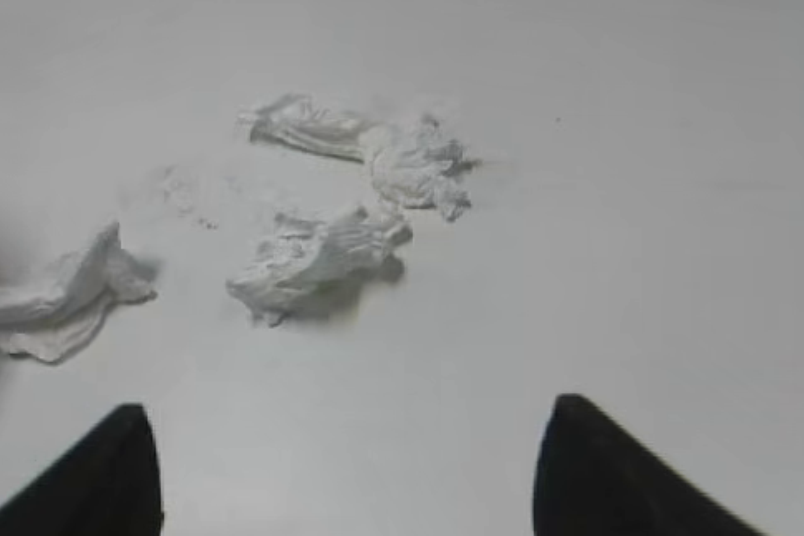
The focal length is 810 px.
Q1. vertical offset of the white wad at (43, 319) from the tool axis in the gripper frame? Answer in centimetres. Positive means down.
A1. 8.2

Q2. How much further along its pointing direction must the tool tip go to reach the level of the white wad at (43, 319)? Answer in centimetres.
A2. 22.4

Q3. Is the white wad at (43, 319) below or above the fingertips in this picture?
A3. Above

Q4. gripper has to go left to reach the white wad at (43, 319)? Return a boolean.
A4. True

